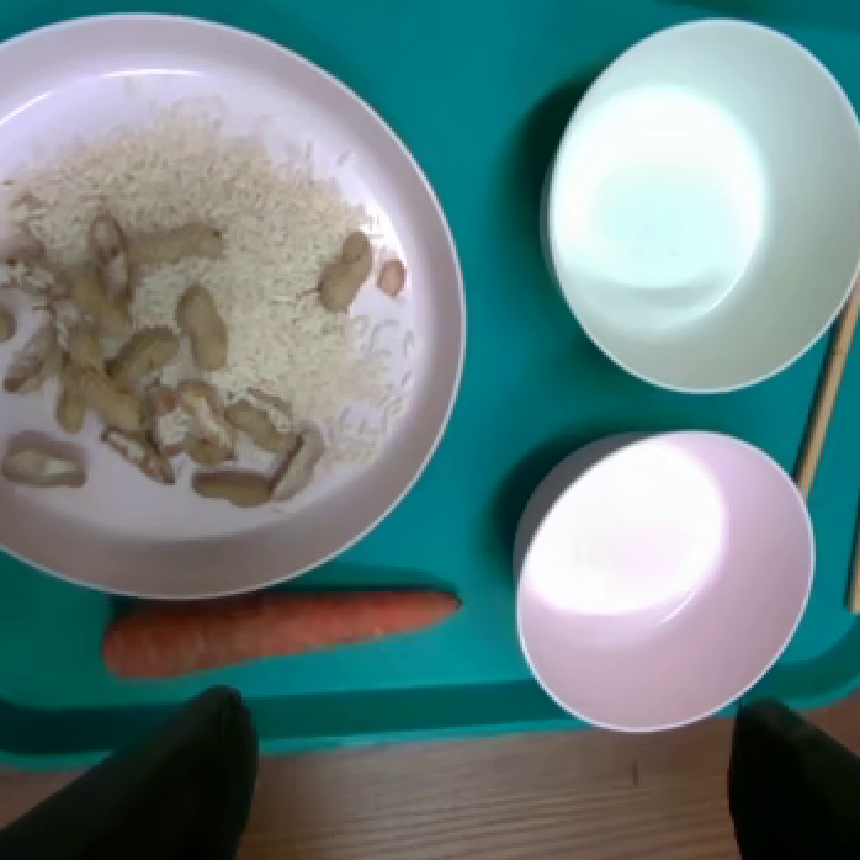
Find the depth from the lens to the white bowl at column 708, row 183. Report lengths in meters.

Roughly 0.307 m

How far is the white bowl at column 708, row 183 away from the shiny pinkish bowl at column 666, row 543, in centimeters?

Roughly 14.7 cm

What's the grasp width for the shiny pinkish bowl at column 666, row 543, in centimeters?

Roughly 11.5 cm

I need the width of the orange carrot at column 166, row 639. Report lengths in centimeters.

Roughly 2.2 cm

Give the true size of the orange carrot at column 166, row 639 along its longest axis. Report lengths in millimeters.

Roughly 127 mm

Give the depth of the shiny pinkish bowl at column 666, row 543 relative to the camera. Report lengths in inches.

Roughly 13.4 in

